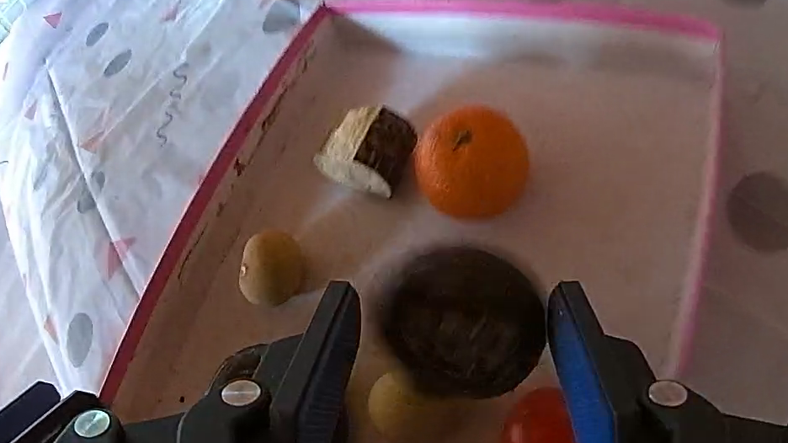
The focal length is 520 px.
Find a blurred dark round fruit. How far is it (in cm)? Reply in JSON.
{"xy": [465, 322], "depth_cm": 10.0}
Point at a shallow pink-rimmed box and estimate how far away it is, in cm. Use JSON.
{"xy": [515, 8], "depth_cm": 21.1}
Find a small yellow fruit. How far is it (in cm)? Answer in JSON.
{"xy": [401, 407], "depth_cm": 13.7}
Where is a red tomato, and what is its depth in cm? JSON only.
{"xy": [540, 440], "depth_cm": 12.2}
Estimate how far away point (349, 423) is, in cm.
15.9
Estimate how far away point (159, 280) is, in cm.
18.5
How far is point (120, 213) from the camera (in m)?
0.258
